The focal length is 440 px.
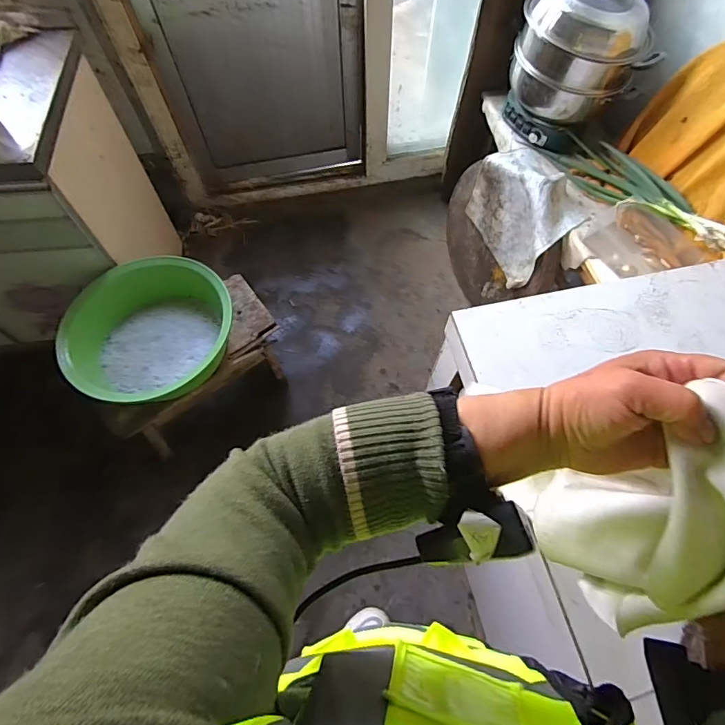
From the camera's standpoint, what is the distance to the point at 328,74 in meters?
1.344

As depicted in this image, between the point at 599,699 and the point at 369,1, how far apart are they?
1.411 metres

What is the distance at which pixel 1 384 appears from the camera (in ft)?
4.452

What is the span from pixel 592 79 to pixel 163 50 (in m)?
1.166

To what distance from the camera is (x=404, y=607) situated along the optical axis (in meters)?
1.197

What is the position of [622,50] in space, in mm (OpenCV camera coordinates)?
(652, -780, 976)

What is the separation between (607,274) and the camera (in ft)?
3.476

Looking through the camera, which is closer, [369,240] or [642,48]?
[642,48]

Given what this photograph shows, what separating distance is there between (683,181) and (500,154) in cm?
49.4

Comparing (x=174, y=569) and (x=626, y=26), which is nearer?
(x=174, y=569)

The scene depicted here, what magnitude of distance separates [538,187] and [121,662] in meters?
1.233

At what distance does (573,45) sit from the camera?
0.988 meters

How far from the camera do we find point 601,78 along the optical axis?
1.023m

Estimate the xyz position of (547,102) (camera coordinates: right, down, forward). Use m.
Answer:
(0.541, -0.755, 1.163)

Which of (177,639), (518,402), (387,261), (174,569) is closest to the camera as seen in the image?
(177,639)

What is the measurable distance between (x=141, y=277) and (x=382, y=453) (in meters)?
1.010

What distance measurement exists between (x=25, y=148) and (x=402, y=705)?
1.009 meters

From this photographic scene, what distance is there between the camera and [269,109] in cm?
143.6

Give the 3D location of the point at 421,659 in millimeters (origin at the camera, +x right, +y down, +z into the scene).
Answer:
(48, 224, 363)

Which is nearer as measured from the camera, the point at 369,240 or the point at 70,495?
the point at 70,495

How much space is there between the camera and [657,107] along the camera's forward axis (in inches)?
40.81

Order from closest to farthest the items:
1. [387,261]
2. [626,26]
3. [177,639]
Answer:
[177,639] < [626,26] < [387,261]

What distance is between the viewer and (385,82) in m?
1.296
